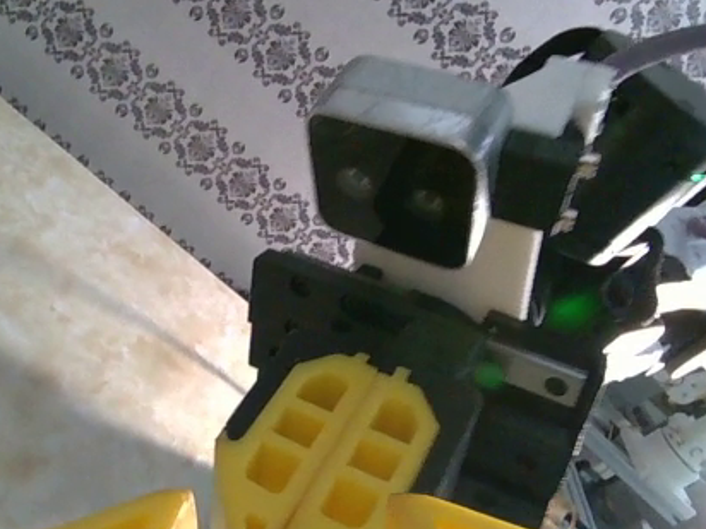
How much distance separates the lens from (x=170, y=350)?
57.5cm

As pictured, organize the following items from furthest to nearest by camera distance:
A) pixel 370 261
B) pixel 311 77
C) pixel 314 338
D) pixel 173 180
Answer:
pixel 173 180 → pixel 311 77 → pixel 370 261 → pixel 314 338

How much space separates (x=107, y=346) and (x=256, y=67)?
1.079ft

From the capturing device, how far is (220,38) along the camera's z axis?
2.213ft

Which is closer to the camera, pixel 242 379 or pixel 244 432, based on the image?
pixel 244 432

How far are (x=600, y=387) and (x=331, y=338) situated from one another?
0.235 feet

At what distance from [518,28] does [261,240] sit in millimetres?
343

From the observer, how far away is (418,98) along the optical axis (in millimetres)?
148

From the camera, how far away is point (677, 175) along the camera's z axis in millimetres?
217

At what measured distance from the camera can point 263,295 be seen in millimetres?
204

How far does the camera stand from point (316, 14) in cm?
66.2

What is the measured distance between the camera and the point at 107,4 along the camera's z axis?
0.663 metres

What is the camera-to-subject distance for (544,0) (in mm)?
652

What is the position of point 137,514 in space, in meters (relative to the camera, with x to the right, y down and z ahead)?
(-0.026, 0.031, 0.080)

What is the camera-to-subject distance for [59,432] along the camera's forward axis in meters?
0.430

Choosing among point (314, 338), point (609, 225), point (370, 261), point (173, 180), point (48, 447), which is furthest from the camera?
point (173, 180)

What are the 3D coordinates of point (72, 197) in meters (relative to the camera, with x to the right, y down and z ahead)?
(-0.264, -0.063, 0.615)

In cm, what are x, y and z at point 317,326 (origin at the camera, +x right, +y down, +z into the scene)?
(-1.1, 1.8, 19.9)

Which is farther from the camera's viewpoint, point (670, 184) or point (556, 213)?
point (670, 184)

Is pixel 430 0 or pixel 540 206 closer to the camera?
pixel 540 206

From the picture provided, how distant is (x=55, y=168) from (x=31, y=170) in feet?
0.106

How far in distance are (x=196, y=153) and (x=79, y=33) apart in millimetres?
170

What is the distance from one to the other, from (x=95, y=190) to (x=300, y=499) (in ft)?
1.873
